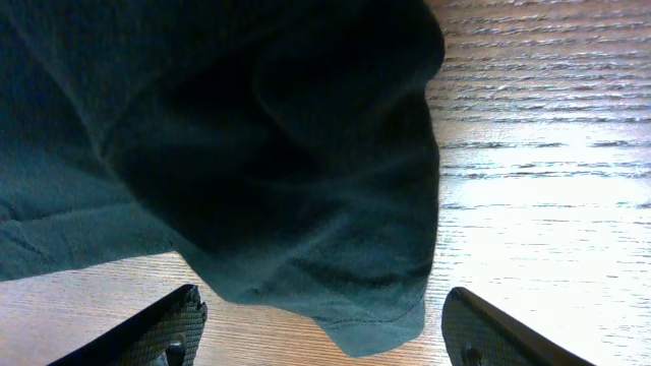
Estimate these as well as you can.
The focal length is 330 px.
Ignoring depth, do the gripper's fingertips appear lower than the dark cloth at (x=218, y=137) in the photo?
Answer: yes
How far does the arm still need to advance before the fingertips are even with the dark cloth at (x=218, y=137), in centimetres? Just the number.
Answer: 0.6
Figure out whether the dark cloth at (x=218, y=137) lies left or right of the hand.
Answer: left
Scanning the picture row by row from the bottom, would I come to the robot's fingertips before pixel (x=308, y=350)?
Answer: no
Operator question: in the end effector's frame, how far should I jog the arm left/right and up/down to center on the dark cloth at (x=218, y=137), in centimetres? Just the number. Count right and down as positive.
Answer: (-2.5, -4.7)
